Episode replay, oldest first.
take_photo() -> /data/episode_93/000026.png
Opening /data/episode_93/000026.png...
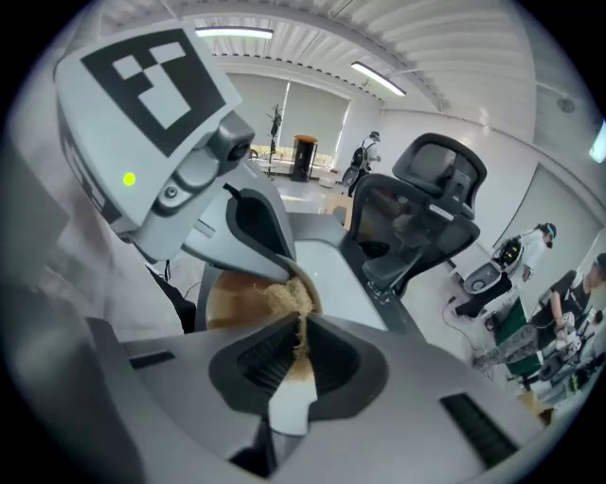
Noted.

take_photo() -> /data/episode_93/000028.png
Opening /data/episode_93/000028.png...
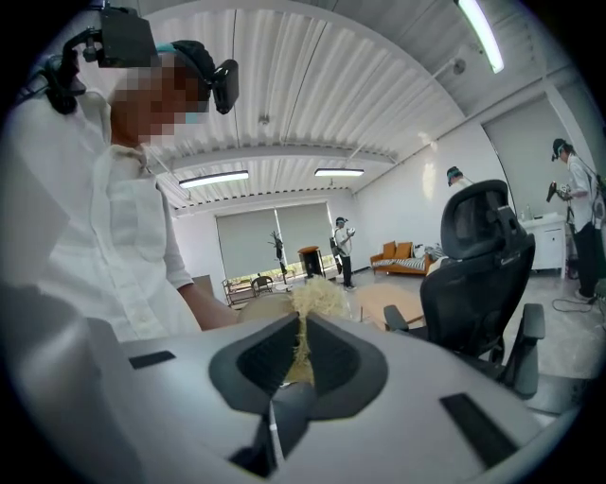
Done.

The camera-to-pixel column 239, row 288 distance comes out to one hundred twenty-nine inches.
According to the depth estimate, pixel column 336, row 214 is one hundred sixty-seven inches from the camera.
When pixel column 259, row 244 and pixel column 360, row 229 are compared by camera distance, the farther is pixel column 360, row 229.
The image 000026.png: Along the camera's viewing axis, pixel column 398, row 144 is one hundred thirteen inches out.
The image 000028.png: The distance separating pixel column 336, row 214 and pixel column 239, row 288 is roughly one hundred thirty-five inches.
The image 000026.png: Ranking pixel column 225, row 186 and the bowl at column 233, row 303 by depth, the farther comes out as the bowl at column 233, row 303.
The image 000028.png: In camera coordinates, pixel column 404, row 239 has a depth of one hundred twenty-nine inches.
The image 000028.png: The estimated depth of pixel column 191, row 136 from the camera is fifty-three inches.
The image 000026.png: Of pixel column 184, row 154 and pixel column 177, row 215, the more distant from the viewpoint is pixel column 177, row 215.
